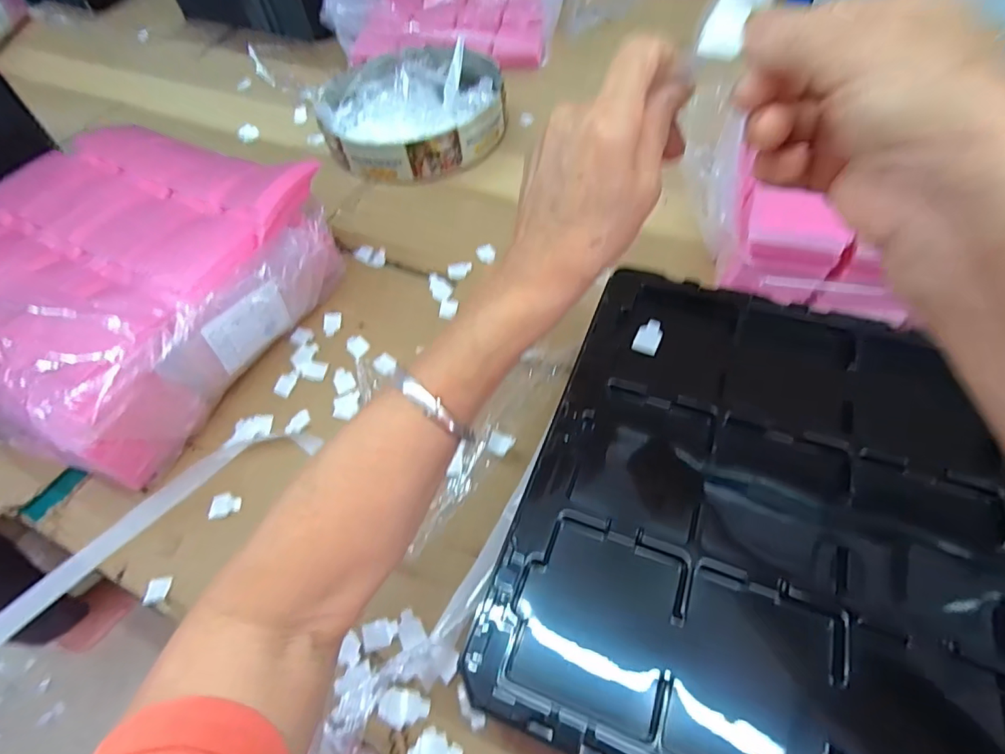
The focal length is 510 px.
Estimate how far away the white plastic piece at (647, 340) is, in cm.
39.7
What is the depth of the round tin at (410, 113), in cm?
73.0
